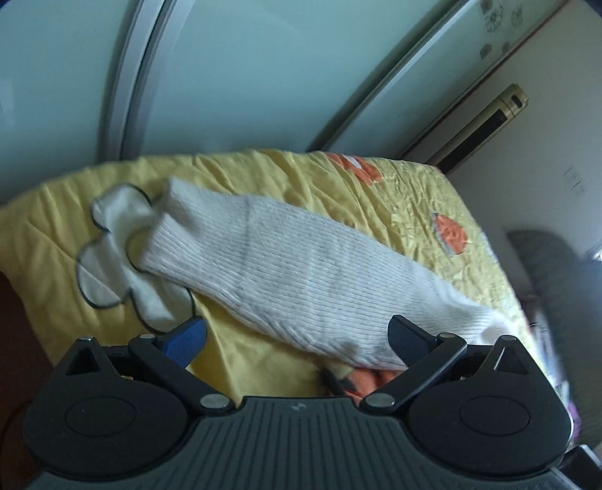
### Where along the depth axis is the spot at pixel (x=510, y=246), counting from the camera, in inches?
49.0 in

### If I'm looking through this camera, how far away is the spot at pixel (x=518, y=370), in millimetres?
64 mm

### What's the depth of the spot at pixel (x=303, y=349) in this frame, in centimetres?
19.6 cm

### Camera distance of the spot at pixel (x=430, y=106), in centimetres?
111.4 cm

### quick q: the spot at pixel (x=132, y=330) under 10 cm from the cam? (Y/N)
N

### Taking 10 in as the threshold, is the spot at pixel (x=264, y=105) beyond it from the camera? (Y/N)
Y

